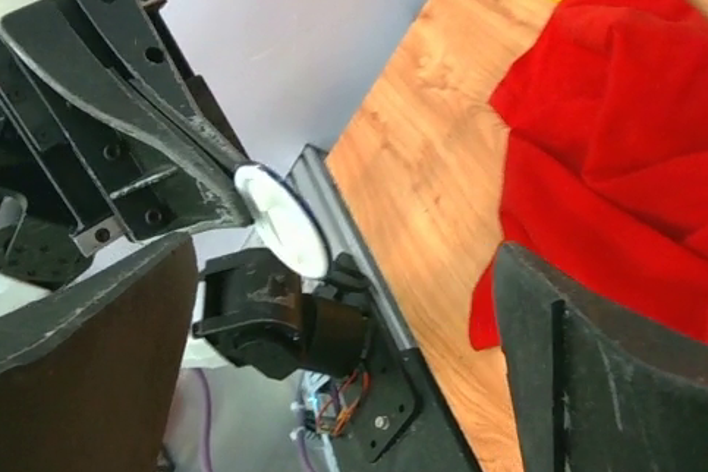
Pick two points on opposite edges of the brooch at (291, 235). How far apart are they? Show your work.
True span ≈ 4.3 cm
Edge pixels: (239, 166), (323, 277)
Apparent span = √((323 - 239)² + (277 - 166)²) = 139 px
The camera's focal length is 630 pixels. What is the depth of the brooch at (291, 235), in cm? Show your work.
Distance from the camera = focal length × true span / apparent span = 630 × 4.3 / 139 = 19.5 cm
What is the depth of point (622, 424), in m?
0.072
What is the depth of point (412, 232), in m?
0.561
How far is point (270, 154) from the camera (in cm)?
79.2
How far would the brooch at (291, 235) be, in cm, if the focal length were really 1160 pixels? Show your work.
Distance from the camera = focal length × true span / apparent span = 1160 × 4.3 / 139 = 35.9 cm
